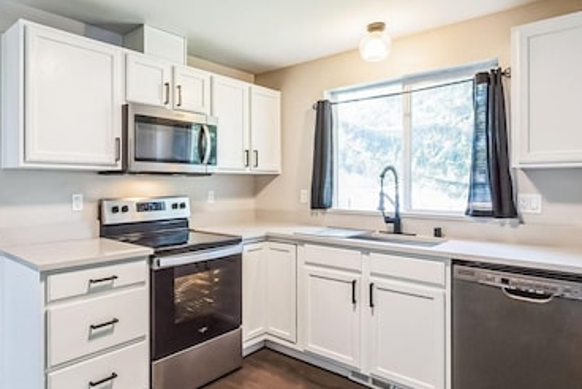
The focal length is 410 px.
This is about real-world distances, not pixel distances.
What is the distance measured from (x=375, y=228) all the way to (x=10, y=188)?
256 cm

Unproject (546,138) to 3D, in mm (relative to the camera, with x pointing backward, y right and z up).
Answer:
(-2480, 1295, 301)

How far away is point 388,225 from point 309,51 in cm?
150

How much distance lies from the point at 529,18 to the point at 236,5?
1.74m

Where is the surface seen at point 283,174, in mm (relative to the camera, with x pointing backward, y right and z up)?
(-3822, -97, 184)

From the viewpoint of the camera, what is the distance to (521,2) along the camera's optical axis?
8.97 feet

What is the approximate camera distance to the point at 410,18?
2.85 meters

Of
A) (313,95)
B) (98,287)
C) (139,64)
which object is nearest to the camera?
(98,287)

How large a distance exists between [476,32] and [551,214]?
1216 millimetres

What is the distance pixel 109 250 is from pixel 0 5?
61.4 inches

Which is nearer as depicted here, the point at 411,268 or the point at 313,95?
the point at 411,268

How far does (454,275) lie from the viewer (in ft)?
7.86

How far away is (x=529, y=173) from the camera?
2.79m

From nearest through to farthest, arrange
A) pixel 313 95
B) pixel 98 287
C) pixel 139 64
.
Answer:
pixel 98 287 → pixel 139 64 → pixel 313 95

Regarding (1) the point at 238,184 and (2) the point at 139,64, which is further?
(1) the point at 238,184

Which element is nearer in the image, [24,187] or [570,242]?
[24,187]

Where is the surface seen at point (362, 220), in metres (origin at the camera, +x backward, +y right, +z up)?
(-3.40, 0.52, -0.20)

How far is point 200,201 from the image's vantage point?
338cm

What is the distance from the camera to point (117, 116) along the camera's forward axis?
2.33 metres

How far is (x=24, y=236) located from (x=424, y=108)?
9.22ft

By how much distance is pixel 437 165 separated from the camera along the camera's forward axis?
315 centimetres

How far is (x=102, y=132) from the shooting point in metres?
2.25

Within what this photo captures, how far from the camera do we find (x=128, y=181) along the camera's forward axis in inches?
108
